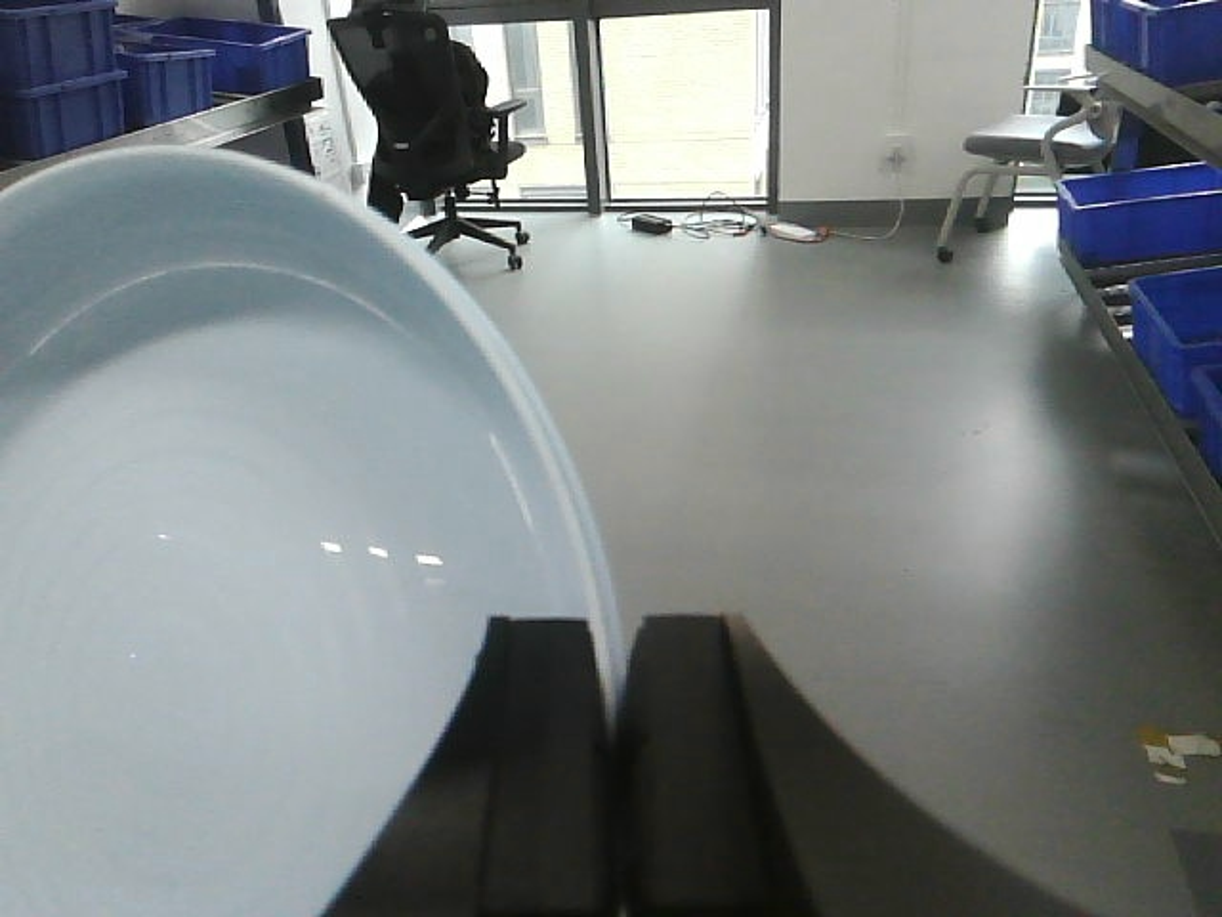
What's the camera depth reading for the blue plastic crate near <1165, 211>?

255.3 centimetres.

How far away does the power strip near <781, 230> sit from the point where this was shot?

391.9 centimetres.

